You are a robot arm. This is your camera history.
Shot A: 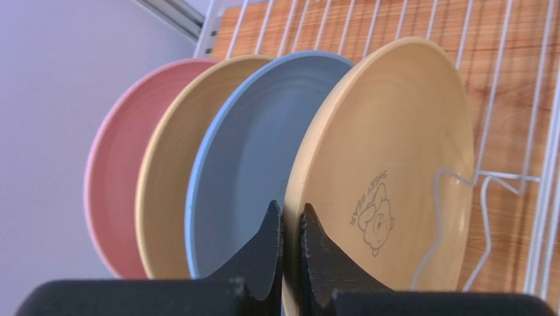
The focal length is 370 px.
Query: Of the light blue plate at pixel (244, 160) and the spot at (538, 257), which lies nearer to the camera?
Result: The light blue plate at pixel (244, 160).
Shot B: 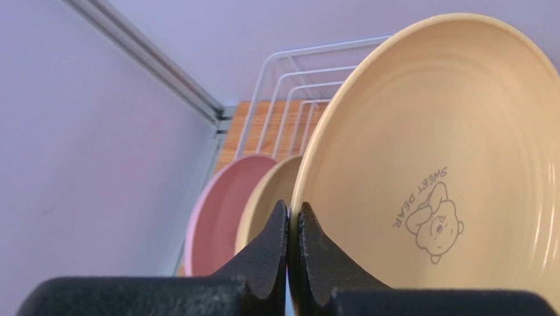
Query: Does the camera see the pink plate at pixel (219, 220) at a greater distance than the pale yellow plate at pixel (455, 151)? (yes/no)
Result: Yes.
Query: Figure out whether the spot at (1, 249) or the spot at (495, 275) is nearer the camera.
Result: The spot at (495, 275).
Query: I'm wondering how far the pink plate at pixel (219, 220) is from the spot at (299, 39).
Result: 259 millimetres.
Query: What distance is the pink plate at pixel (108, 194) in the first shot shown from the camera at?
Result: 227 millimetres.
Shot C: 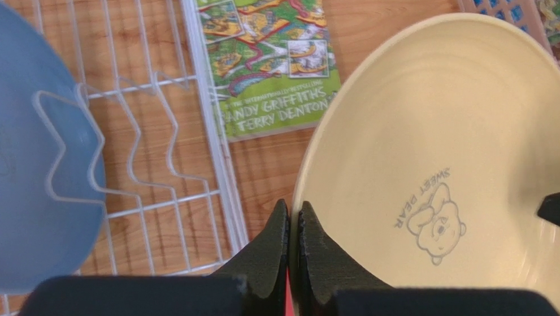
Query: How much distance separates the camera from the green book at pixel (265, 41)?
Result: 358 millimetres.
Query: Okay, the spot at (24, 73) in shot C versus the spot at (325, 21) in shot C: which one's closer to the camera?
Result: The spot at (24, 73) in shot C.
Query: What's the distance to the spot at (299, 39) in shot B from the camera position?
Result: 489 millimetres.
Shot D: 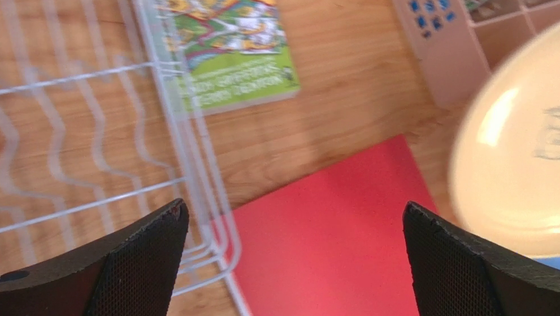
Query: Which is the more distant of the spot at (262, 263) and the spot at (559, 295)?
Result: The spot at (262, 263).
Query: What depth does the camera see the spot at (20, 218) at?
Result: 316 millimetres.
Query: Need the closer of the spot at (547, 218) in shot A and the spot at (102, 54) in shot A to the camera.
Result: The spot at (547, 218) in shot A.
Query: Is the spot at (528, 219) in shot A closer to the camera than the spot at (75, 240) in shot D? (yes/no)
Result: Yes.
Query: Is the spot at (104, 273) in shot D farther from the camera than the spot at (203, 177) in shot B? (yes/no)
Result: No.
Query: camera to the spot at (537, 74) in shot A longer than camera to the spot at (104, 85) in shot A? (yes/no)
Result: No.
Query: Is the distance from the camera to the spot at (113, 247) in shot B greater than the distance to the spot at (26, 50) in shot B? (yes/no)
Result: Yes.
